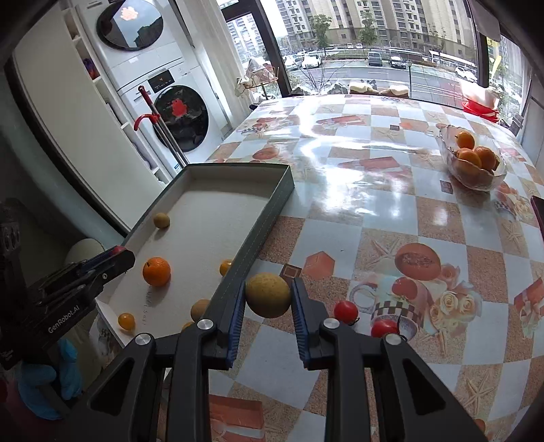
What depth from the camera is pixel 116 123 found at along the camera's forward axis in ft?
1.886

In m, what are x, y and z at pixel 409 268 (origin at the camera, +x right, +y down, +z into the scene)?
(0.138, 0.035, 0.166)

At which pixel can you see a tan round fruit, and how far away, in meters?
(268,295), 0.107 meters

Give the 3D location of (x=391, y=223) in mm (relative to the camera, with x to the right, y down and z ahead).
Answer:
(137, -9, 201)

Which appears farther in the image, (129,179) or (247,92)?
(247,92)

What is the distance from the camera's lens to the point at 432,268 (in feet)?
0.510

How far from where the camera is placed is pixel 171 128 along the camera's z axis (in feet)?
3.708

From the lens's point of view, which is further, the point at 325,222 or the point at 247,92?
the point at 247,92

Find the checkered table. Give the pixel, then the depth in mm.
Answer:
(374, 211), 218 mm

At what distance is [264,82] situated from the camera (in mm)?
1244

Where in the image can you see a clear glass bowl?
[476, 177]

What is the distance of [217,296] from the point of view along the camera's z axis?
0.177 metres

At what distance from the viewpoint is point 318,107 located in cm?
44.0

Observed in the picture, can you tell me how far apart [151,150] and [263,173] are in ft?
3.756

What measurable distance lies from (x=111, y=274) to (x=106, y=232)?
770 millimetres

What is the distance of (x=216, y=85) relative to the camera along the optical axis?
5.036 feet

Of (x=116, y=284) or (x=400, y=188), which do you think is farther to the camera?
(x=116, y=284)

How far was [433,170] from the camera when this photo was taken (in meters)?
0.223

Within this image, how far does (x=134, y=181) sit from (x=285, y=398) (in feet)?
2.959

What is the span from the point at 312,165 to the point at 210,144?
4.663 feet
